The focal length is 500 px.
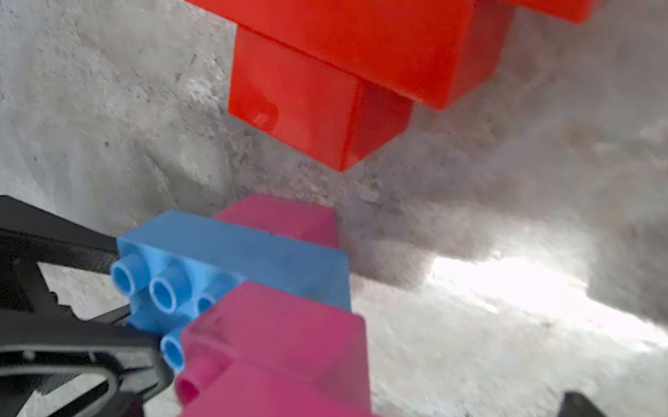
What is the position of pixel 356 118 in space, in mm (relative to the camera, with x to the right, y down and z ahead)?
(4, -17, 96)

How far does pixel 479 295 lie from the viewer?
5.12 inches

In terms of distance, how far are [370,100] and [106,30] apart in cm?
12.4

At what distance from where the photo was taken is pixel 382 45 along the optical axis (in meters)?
0.086

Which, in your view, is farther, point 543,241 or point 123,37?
point 123,37

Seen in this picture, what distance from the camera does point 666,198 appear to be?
0.097 meters

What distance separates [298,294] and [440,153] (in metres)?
0.046

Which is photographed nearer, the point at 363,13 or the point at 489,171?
the point at 363,13

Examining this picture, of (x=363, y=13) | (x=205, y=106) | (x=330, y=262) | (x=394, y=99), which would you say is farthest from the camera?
(x=205, y=106)

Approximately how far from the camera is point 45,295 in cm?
18.5

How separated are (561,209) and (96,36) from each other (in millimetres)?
164

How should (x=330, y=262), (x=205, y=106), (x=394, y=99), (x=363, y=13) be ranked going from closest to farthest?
(x=363, y=13) < (x=394, y=99) < (x=330, y=262) < (x=205, y=106)

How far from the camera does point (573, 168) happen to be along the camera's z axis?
105mm

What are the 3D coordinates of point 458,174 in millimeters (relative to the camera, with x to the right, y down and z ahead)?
(30, -8, 121)

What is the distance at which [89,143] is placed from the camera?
0.206 meters

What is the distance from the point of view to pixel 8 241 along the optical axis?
16.9cm

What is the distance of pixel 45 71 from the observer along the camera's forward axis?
0.206 m

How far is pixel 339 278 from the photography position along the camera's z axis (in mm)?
130

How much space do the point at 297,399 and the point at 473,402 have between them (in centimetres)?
7.5

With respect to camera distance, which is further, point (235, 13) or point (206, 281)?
point (206, 281)

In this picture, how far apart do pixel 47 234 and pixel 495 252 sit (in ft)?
0.456

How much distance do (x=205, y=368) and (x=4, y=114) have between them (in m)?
0.197

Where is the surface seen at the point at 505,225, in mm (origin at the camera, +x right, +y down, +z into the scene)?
(41, 3, 118)
